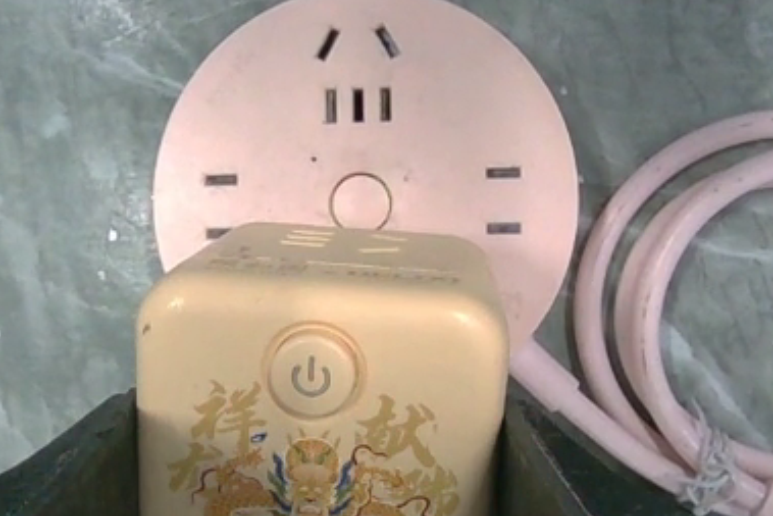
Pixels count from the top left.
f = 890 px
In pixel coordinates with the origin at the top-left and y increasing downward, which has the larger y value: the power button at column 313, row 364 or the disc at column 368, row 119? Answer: The power button
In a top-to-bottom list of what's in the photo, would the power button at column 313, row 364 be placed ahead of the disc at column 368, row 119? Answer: No
